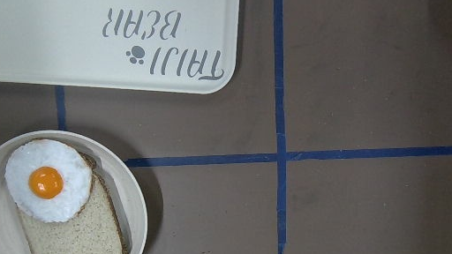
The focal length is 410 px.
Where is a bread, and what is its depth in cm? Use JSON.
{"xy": [80, 242], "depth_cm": 46.1}
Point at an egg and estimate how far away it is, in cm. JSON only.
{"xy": [47, 174], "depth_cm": 43.7}
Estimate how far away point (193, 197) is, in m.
0.473
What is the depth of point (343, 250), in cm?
48.1
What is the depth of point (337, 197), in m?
0.472
